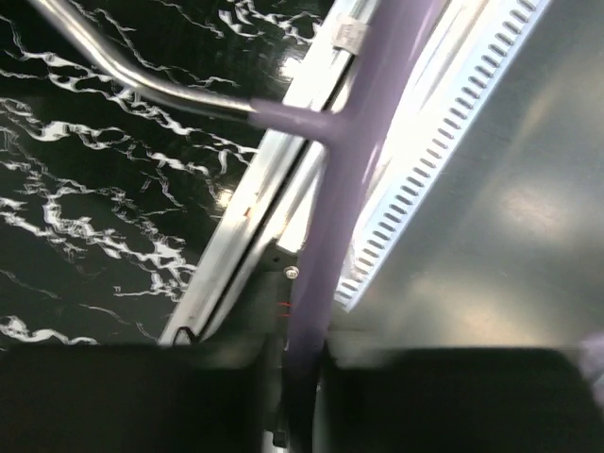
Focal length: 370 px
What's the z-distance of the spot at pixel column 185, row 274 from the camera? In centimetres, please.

The camera is 38.9cm from the spot at pixel column 185, row 274.

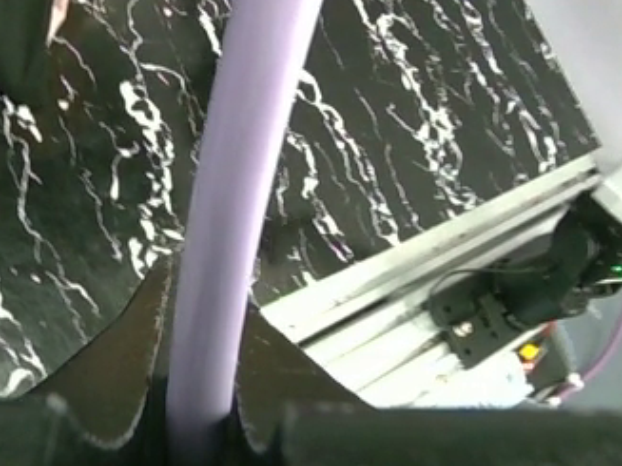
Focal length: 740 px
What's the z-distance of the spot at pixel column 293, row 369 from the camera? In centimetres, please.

The camera is 8.9cm from the spot at pixel column 293, row 369.

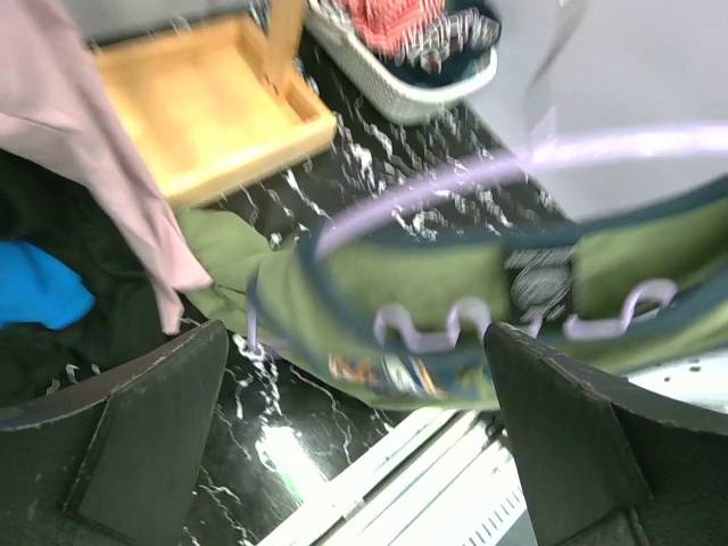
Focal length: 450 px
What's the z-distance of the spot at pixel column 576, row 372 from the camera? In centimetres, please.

The camera is 9.8cm from the spot at pixel column 576, row 372.

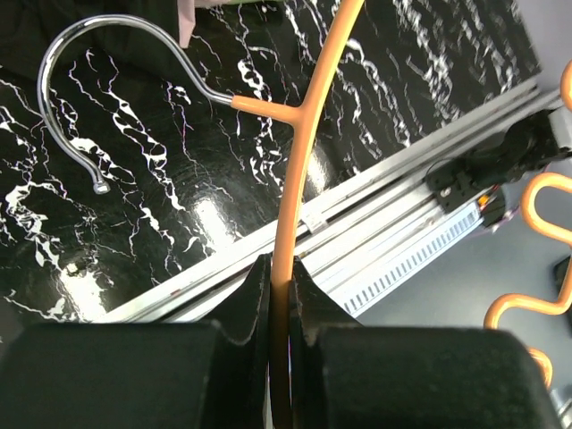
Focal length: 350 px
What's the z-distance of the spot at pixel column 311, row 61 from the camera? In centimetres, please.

The camera is 48.3cm from the spot at pixel column 311, row 61.

